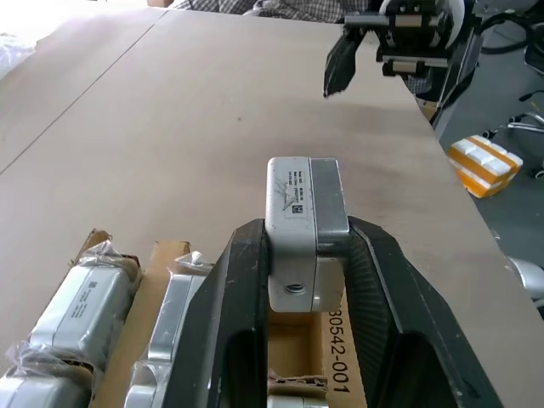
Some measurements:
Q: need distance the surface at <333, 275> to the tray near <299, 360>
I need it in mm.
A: 92 millimetres
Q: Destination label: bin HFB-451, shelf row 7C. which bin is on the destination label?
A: The destination label says bin HFB-451.
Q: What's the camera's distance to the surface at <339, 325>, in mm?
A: 150 millimetres
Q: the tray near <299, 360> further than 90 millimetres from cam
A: yes
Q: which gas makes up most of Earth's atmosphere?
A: Nitrogen makes up most of it, at about 78 percent.
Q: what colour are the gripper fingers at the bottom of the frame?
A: The gripper fingers are black.
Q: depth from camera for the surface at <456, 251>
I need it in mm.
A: 236 millimetres
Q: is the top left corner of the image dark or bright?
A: It's bright, close to washed out.
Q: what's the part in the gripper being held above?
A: An open cardboard box
